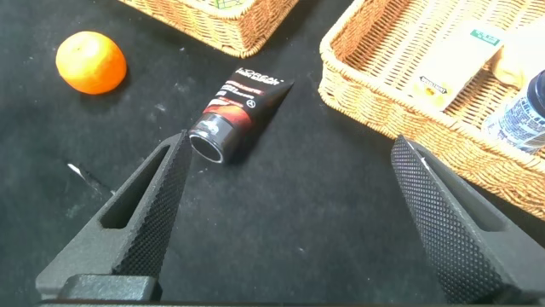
Input: How far from the camera would you say the spot at pixel (135,156) is (inches)?
Output: 12.6 inches
Input: closer one? the spot at pixel (509,238) / the spot at pixel (481,95)
Output: the spot at pixel (509,238)
Input: What's the distance to the spot at pixel (169,18) from the camera position (inches)?
Output: 14.7 inches
Input: Give me the direct distance from the spot at pixel (135,156) to the spot at pixel (169,18). Answer in inches.
Output: 7.7 inches
